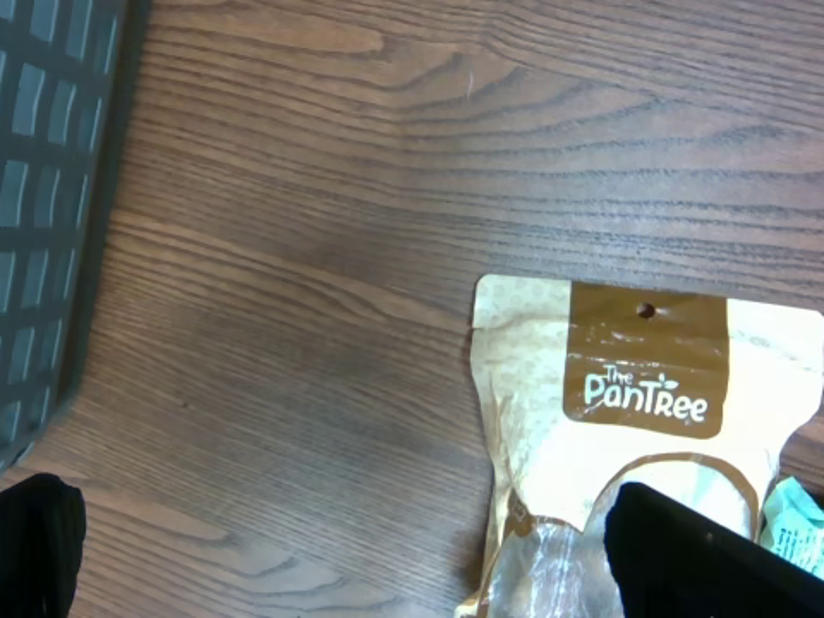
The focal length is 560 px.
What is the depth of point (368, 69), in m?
0.280
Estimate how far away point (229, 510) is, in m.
0.323
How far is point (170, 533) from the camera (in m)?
0.333
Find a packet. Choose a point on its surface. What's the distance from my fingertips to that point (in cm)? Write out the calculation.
Where the fingertips would meet: pixel (334, 508), depth: about 9.5 cm
Packet: pixel (651, 387), depth: about 24.6 cm
Ahead = object depth - fingertip depth = 24.6 - 9.5 = 15.1 cm
Right of the fingertips: about 13.9 cm
Down from the fingertips: about 0.0 cm
Straight-line distance = sqrt(ahead^2 + right^2 + down^2) = sqrt(15.1^2 + 13.9^2 + 0.0^2) = 20.5 cm
